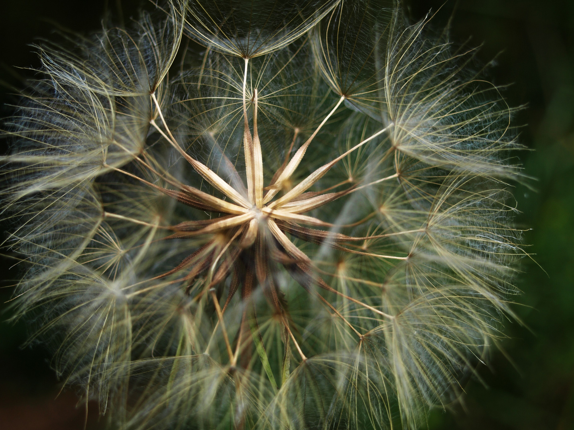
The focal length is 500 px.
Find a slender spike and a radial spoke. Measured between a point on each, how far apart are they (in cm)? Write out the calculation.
Slender spike: at (248, 143), depth ≈ 7.7 cm
Radial spoke: at (319, 174), depth ≈ 7.8 cm
Gap in the image plane ≈ 1.2 cm
Depth gap = 7.8 - 7.7 = 0.1 cm
Distance = √(gap in the image plane² + depth gap²) = √(1.2² + 0.1²) = 1.2 cm
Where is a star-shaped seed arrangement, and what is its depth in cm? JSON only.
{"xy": [260, 224], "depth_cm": 7.5}
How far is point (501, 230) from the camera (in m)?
0.079
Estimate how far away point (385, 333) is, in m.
0.077
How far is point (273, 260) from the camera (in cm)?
7.5
